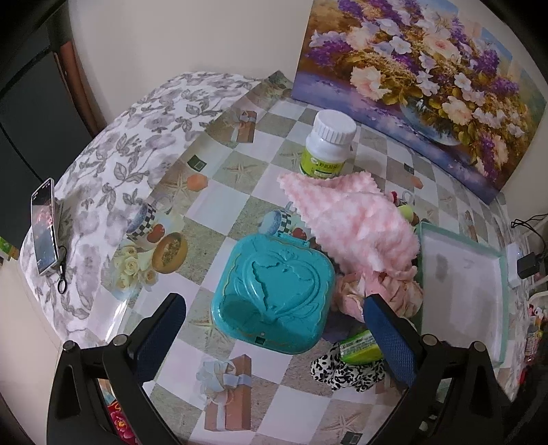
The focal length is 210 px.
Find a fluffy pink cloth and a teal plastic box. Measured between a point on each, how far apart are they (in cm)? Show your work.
Fluffy pink cloth: at (355, 223), depth ≈ 21.2 cm
Teal plastic box: at (273, 294), depth ≈ 13.9 cm
Gap in the image plane ≈ 10.2 cm
Depth gap = 21.2 - 13.9 = 7.3 cm
Total distance = √(gap in the image plane² + depth gap²) = √(10.2² + 7.3²) = 12.5 cm
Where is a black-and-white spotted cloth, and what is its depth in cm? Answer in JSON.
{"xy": [328, 368], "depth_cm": 16.8}
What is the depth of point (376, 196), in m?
0.208
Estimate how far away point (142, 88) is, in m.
0.568
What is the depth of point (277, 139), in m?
0.329
